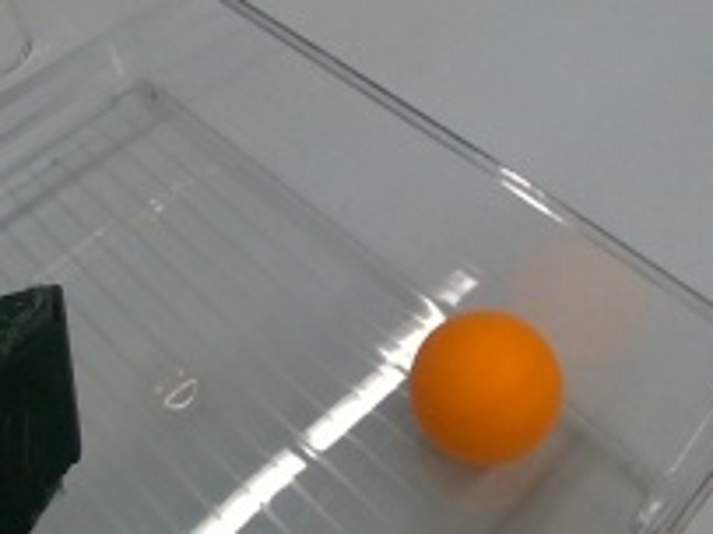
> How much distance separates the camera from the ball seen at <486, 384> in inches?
Approximately 7.3 inches
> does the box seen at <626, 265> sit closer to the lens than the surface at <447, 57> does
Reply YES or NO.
YES
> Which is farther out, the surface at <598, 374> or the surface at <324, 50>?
The surface at <324, 50>
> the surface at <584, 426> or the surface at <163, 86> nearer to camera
The surface at <584, 426>
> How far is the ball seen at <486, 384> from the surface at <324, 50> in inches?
Approximately 7.4 inches
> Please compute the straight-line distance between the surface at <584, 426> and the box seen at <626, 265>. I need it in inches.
Approximately 2.3 inches
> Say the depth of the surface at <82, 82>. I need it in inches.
Approximately 12.7 inches
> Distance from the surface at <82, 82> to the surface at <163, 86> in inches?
Approximately 1.4 inches
